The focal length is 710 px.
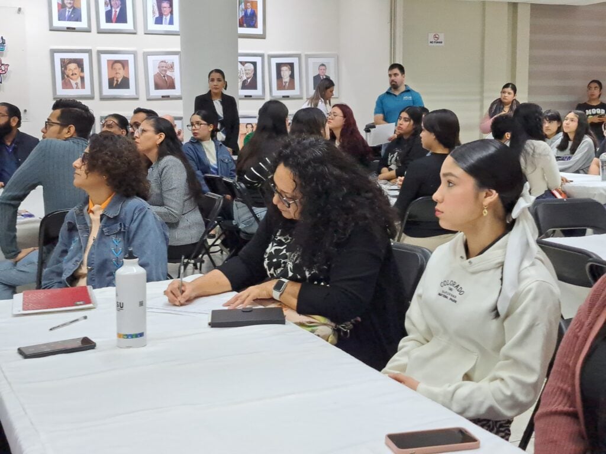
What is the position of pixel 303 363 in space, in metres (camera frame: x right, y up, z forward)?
(0.00, -0.34, 1.75)

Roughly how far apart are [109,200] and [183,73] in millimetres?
4667

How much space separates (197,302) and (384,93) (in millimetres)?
6767

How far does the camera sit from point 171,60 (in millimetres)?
8773

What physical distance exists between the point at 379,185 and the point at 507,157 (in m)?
0.58

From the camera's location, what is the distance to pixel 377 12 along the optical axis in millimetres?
9703

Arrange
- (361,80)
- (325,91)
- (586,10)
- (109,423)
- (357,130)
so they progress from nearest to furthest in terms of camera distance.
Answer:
(109,423) < (357,130) < (325,91) < (361,80) < (586,10)

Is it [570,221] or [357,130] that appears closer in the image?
[570,221]

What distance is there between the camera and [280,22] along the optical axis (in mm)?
9406

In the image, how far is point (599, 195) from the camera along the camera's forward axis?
210 inches

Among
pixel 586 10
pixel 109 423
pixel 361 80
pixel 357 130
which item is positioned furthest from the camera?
pixel 586 10

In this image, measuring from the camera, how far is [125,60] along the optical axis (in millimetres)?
8578

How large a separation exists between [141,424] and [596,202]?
3259 millimetres

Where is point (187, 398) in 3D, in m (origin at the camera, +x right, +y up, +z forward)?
(-0.25, -0.37, 1.54)

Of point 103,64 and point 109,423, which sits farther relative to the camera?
point 103,64

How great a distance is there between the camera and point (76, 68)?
8.37 meters

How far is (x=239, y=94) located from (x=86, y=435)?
8.15 metres

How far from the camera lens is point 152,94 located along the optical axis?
8727 mm

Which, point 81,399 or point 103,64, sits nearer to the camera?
point 81,399

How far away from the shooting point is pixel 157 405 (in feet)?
4.93

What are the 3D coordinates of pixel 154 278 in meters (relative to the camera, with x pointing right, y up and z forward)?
(-0.60, -0.21, 2.89)

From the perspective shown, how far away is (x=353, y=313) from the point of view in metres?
2.27

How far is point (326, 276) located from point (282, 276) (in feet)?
0.61
